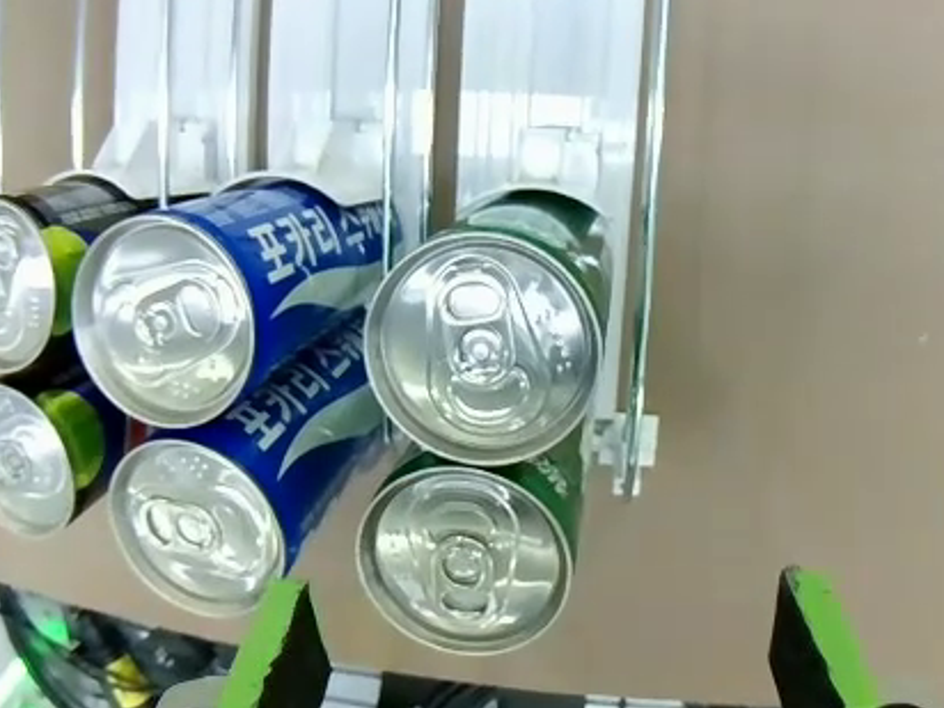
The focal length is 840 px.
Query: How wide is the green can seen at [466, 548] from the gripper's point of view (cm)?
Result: Somewhere near 5.3 cm.
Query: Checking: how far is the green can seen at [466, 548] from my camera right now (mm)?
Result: It's 185 mm away.
